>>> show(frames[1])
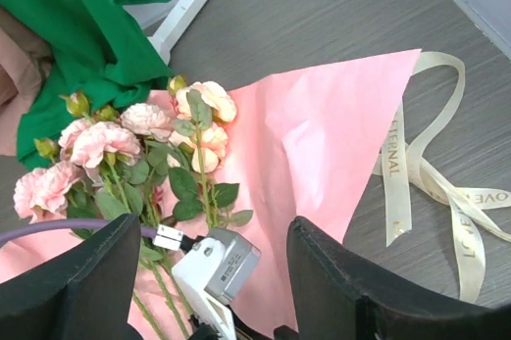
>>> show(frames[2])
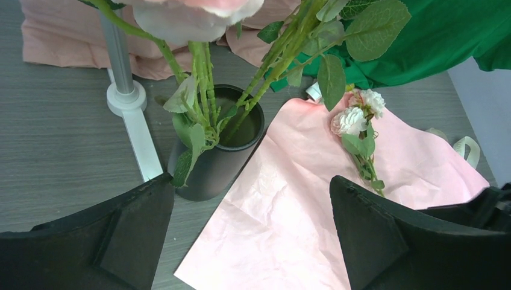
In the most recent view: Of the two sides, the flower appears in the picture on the right.
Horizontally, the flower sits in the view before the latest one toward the left.
